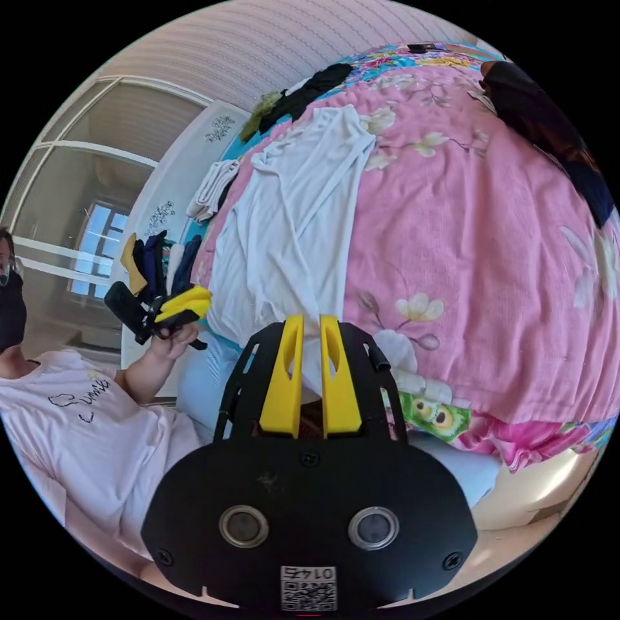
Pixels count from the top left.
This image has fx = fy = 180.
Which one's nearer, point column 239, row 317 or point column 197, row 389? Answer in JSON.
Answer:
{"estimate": "point column 239, row 317"}
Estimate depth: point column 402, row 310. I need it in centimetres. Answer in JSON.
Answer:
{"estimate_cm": 17.7}
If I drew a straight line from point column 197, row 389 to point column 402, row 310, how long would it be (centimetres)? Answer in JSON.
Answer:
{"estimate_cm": 59.1}
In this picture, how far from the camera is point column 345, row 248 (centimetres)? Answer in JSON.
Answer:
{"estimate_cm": 22.8}
